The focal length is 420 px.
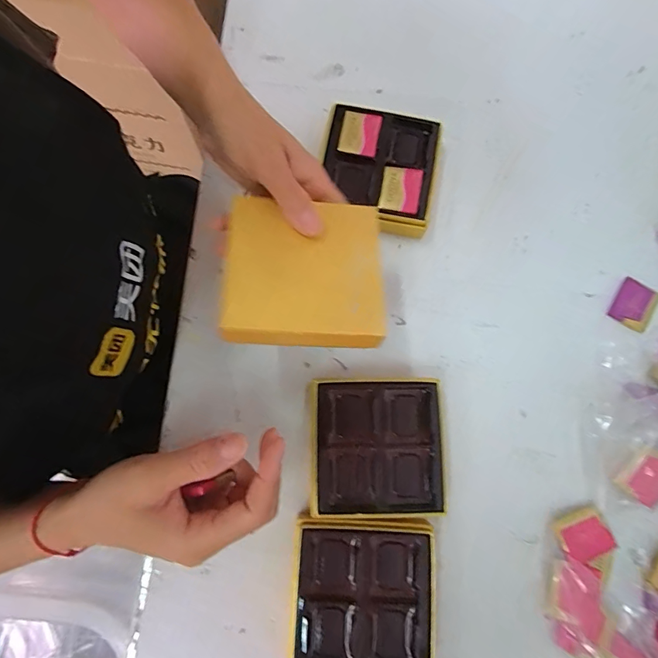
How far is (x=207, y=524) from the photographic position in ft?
0.76

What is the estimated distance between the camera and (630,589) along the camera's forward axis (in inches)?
12.42

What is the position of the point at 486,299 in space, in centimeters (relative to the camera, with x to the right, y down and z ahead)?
(13.5, -2.5, 35.9)

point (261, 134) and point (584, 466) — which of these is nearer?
point (261, 134)

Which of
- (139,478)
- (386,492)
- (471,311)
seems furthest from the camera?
(471,311)

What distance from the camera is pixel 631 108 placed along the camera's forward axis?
0.40 m

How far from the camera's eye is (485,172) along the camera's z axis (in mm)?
382

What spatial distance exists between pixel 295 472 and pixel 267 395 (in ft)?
0.21

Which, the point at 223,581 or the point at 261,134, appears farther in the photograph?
the point at 223,581

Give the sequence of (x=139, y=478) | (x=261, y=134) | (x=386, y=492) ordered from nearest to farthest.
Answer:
(x=139, y=478), (x=261, y=134), (x=386, y=492)

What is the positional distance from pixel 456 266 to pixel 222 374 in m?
0.22

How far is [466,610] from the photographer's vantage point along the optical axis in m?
0.31

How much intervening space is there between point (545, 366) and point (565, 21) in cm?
35.0

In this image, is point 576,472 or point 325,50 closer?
point 576,472

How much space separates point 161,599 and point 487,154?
1.489 feet

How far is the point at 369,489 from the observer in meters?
0.31

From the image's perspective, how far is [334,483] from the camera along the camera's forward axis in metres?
0.31

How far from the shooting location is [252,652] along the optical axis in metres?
0.30

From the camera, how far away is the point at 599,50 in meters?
0.41

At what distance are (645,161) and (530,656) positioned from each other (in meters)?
0.42

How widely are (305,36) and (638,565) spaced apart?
542mm

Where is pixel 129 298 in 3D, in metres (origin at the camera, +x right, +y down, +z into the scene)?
(-0.135, -0.021, 0.283)

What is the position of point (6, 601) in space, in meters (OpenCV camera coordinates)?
(-0.293, 0.247, 0.381)
